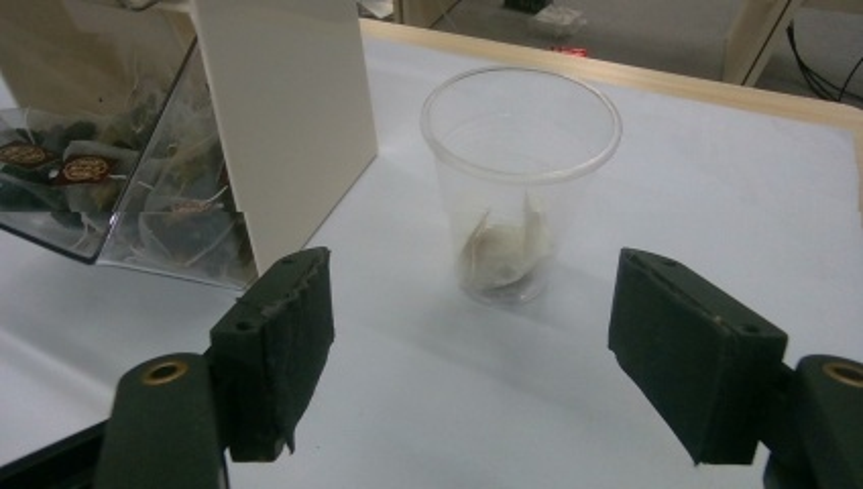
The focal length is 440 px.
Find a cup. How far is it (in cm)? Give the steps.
Location: (520, 127)
Edge pixels: (454, 254), (548, 71)
Span in the image = √((548 - 454)² + (254 - 71)²) = 206 px
Physical span ≈ 8.6 cm
Distance from the camera = focal length × physical span / span in the image = 440 × 8.6 / 206 = 18.4 cm
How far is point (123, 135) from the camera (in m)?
0.219
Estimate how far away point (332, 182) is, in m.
0.250
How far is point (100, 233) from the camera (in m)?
0.173
